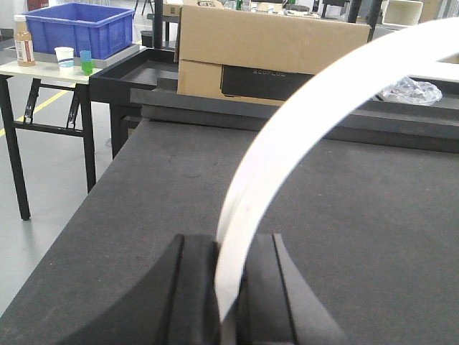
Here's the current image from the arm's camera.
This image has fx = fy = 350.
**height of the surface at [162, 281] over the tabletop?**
0.308 m

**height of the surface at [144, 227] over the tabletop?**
0.000 m

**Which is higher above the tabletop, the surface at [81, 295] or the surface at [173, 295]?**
The surface at [173, 295]

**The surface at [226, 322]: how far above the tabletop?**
0.299 m

